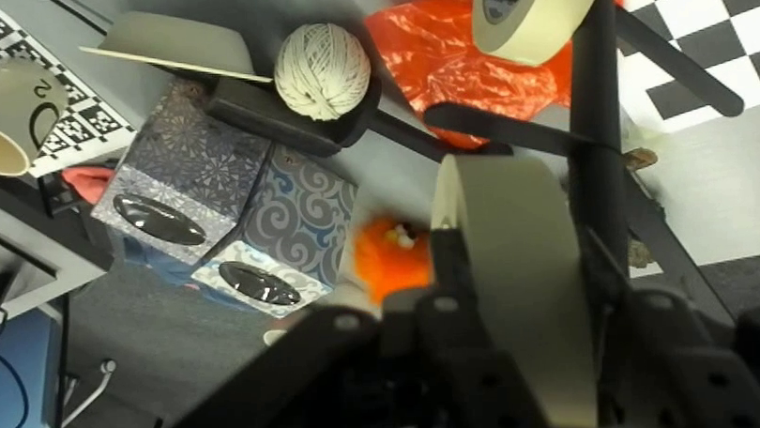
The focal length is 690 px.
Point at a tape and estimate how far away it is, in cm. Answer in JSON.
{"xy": [500, 199], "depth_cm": 16.8}
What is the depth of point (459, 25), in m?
0.549
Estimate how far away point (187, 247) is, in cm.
69.0
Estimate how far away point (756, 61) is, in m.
0.548
